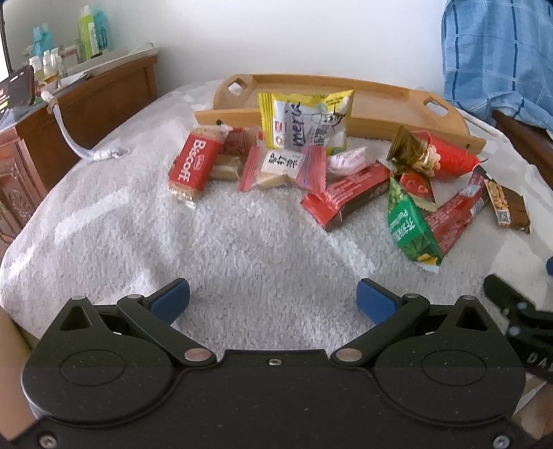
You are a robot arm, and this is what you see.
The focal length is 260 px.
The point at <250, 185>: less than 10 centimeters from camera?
No
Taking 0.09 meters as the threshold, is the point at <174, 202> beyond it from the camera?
Yes
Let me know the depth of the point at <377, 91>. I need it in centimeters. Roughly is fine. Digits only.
46
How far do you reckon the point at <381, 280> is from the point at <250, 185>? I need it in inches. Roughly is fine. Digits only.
5
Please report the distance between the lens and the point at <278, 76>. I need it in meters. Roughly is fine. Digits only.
0.47
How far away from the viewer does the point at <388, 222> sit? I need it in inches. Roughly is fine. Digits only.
8
